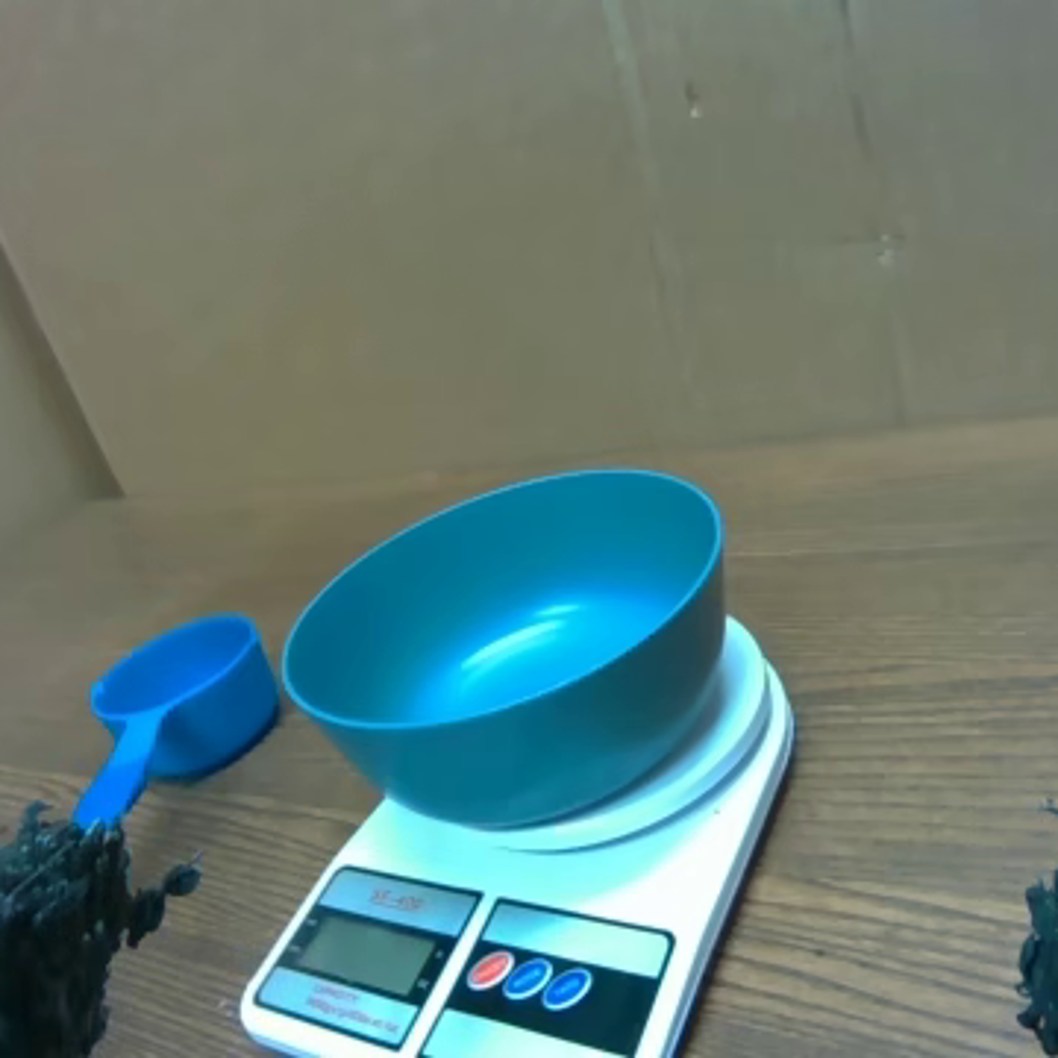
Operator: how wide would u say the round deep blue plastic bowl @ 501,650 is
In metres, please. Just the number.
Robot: 0.14
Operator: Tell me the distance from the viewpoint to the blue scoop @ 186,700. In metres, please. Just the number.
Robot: 0.46
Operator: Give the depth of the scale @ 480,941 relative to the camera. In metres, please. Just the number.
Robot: 0.31
